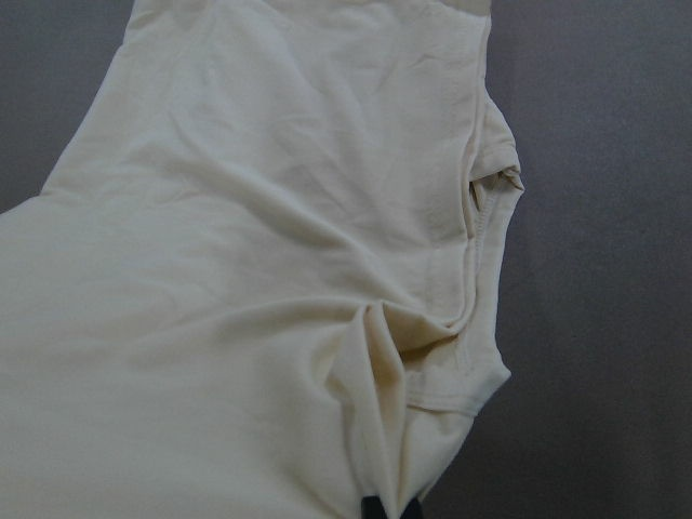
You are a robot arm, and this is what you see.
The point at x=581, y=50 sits 32 centimetres from the camera.
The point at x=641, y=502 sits 23 centimetres from the camera.
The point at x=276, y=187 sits 30 centimetres from the camera.
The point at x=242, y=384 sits 25 centimetres from the camera.
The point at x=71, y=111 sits 37 centimetres from the camera.
